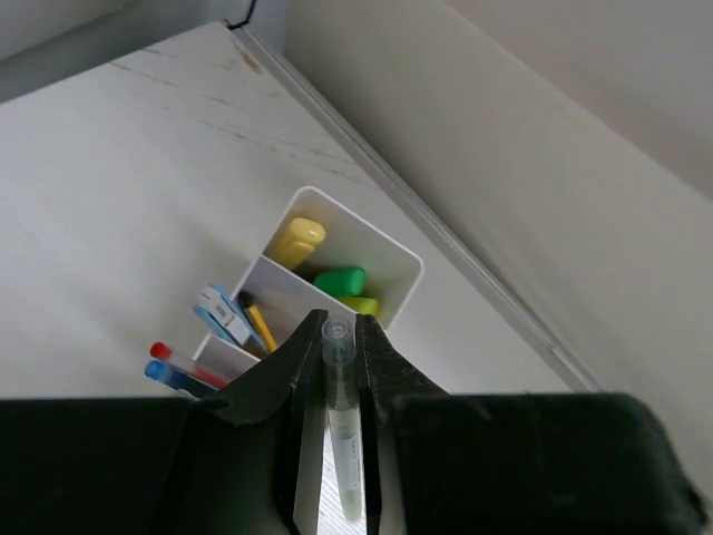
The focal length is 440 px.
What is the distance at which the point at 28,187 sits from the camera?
32.3 cm

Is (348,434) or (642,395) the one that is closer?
(348,434)

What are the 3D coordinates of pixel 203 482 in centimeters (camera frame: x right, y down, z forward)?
(-1.6, 2.1, 4.3)

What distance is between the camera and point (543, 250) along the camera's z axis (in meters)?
0.450

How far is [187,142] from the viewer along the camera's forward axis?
391 millimetres

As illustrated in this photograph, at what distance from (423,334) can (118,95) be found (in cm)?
35.4

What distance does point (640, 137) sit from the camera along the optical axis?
33.3 centimetres

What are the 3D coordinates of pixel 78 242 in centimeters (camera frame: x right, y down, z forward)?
(-21.2, -2.4, 32.5)

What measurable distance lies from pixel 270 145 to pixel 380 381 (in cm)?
38.5

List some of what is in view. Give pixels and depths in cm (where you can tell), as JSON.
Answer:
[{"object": "metal rail", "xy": [468, 256], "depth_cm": 50.5}, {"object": "clear grey pen", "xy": [340, 429]}, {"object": "white three-compartment container", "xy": [397, 259], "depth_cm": 29.3}]

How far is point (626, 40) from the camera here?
304mm

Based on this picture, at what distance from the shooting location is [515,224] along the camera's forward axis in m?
0.454

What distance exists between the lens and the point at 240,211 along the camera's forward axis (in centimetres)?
39.1

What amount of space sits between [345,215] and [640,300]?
0.312 metres

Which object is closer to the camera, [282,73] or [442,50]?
[442,50]

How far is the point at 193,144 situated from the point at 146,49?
0.350ft

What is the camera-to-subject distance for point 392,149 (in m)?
0.510

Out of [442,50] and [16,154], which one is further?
[442,50]
